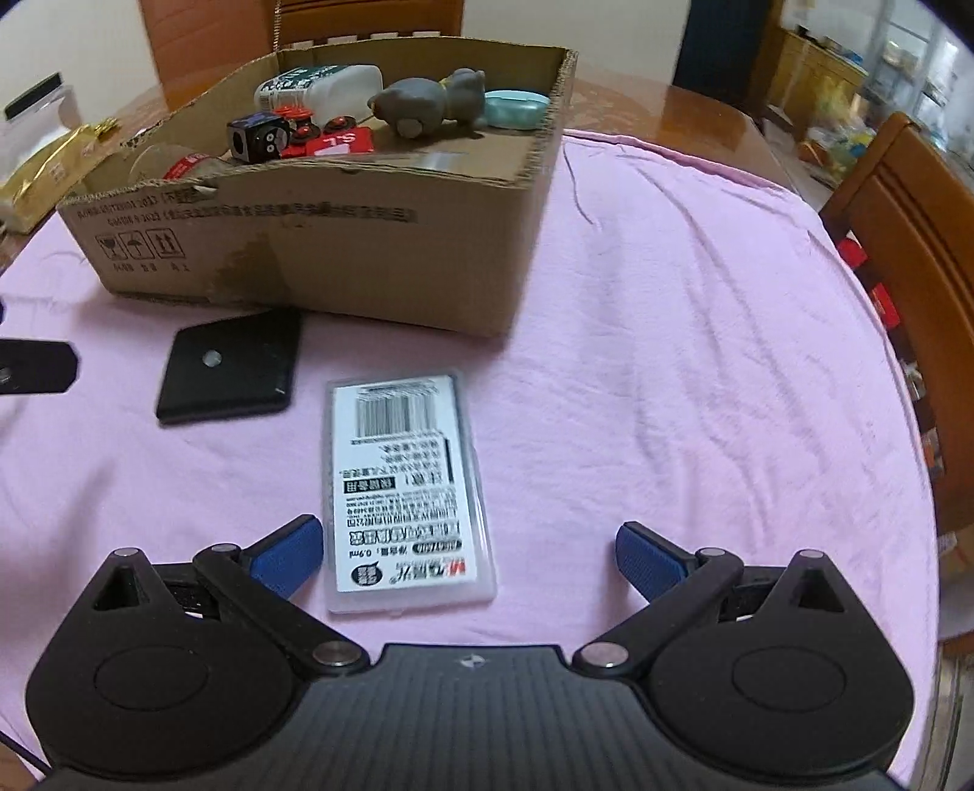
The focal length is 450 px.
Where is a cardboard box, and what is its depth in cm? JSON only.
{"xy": [364, 243], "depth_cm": 14.9}
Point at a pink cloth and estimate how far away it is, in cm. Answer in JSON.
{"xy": [699, 364], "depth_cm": 18.6}
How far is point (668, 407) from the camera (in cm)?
17.4
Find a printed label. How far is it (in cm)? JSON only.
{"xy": [408, 487], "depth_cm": 15.2}
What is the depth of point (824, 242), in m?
0.244
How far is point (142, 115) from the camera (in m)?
0.394
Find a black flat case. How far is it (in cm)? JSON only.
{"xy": [231, 371], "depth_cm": 17.0}
